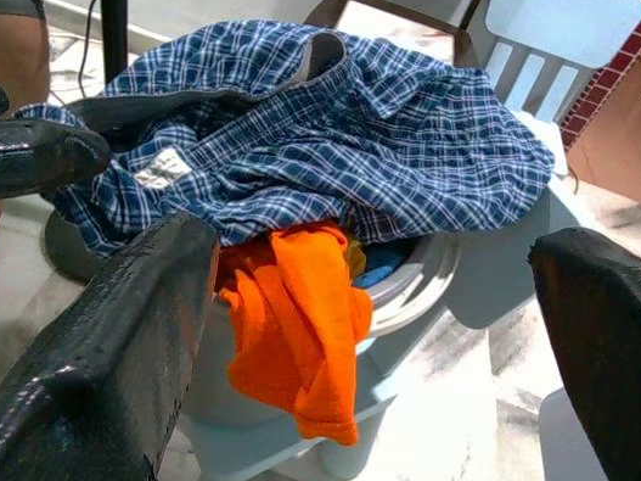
The scene depth at pixel [492, 233] is 49.9 centimetres.
For pixel [148, 189] versus pixel [533, 66], the deeper object is pixel [533, 66].
From the viewpoint of this photo, pixel [214, 213] is 36.6 centimetres away.
Ranking pixel [161, 382] and pixel [58, 156] by depth, the farther comes out as pixel [58, 156].
The camera sees pixel [478, 210] at a depth of 41.9 centimetres.
The direct distance between pixel [148, 189] and pixel [58, 156] works out to 19.0 centimetres.
